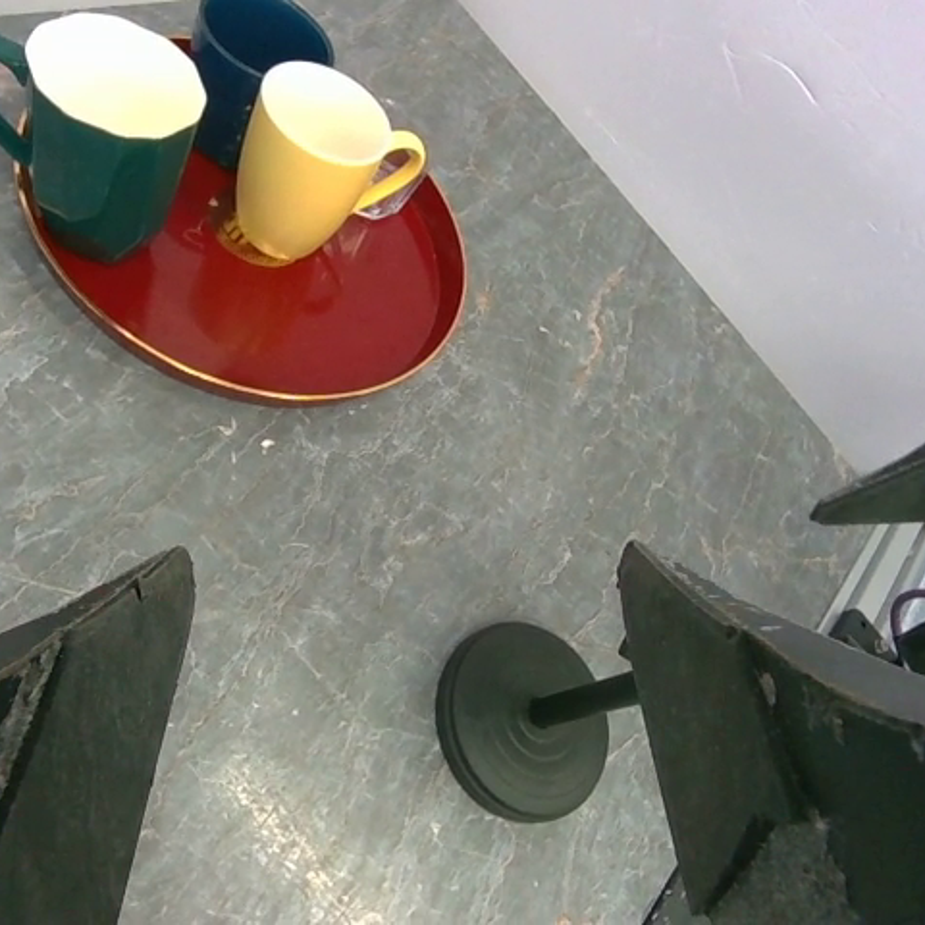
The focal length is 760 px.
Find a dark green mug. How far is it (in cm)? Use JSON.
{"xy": [114, 91], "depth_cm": 36.4}
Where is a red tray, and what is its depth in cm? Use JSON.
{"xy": [336, 326], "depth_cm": 51.0}
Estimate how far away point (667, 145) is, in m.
0.74
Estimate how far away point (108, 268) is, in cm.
45.1
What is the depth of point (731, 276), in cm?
75.9
